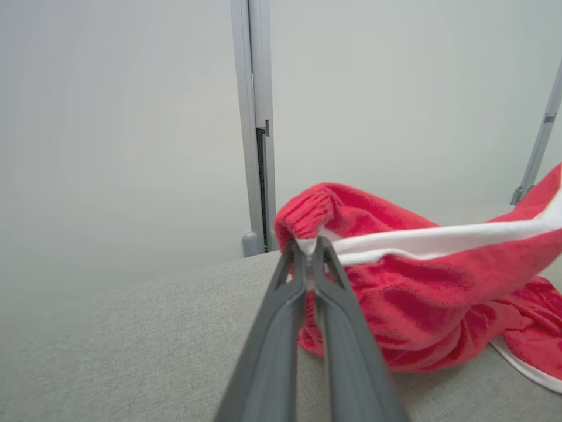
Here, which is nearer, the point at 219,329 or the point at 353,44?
the point at 219,329

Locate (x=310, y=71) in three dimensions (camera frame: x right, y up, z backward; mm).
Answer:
(65, 297, -621)

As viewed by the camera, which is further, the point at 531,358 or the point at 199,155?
the point at 199,155

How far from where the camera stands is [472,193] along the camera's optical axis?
0.908 metres

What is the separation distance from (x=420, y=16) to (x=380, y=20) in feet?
0.367

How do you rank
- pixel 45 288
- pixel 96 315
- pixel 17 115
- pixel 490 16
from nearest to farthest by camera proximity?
pixel 96 315, pixel 17 115, pixel 45 288, pixel 490 16

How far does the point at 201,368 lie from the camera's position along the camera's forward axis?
0.259 meters

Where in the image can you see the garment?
(438, 282)

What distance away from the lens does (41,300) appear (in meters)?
0.616

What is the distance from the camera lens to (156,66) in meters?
0.542

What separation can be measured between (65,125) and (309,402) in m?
0.583

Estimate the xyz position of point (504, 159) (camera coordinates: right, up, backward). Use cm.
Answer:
(76.6, 18.1, -89.8)

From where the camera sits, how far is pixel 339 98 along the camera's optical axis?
66.0 cm

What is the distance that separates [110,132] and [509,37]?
1.019m

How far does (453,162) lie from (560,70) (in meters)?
0.482

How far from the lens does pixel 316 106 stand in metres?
0.651

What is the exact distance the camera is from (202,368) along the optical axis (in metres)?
0.259

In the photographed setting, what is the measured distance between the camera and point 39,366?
282mm
